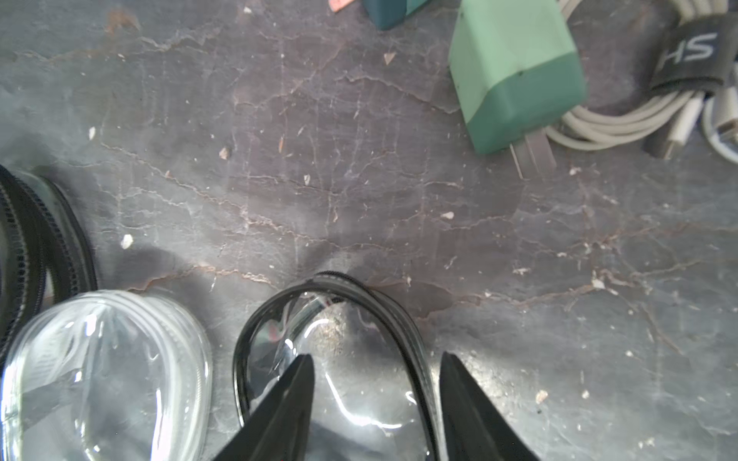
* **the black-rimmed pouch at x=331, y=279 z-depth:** 12.7 centimeters
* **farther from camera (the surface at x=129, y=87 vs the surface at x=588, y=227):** the surface at x=129, y=87
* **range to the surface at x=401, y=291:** 12.6 centimeters
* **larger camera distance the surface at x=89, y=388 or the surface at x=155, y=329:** the surface at x=89, y=388
